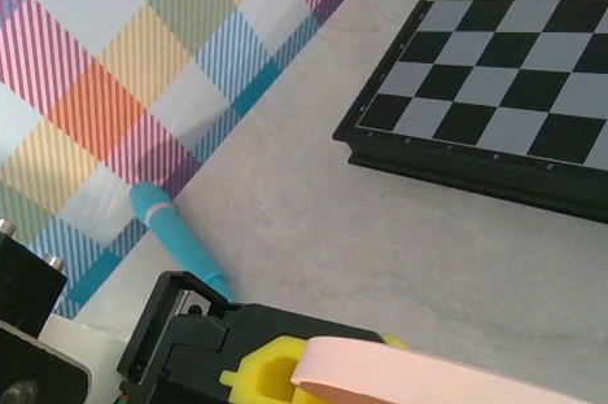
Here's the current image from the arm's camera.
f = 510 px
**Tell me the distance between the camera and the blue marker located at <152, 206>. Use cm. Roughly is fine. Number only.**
59

